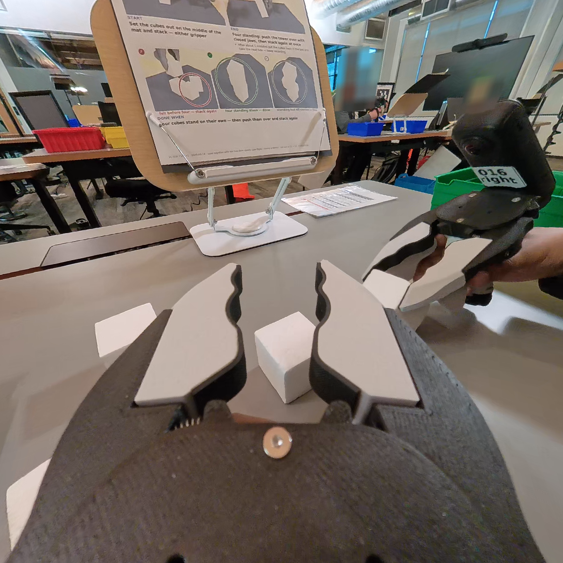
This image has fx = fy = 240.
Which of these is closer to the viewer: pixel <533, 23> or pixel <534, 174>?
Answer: pixel <534, 174>
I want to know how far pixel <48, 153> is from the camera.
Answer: 1273 millimeters
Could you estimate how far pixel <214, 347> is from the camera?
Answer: 76 millimeters
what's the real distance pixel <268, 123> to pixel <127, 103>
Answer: 191 millimeters
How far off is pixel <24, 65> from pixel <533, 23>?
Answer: 9559 millimeters
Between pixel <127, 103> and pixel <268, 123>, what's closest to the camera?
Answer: pixel <127, 103>
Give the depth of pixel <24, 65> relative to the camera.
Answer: 4278 millimeters
